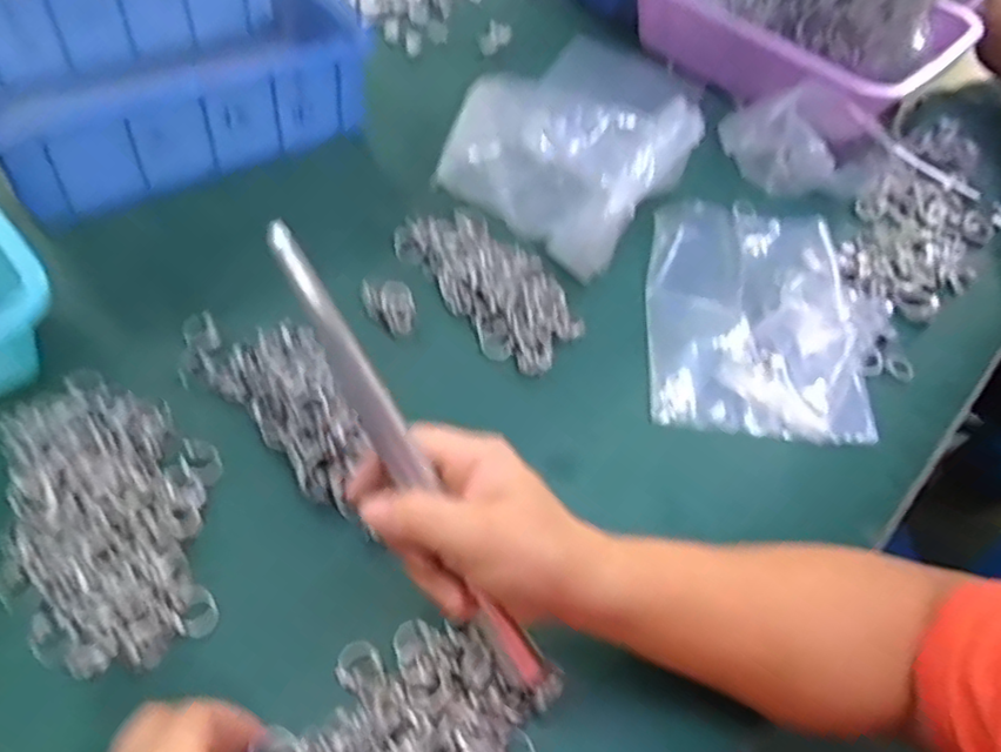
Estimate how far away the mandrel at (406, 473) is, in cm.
32.9
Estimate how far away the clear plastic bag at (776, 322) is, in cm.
53.9
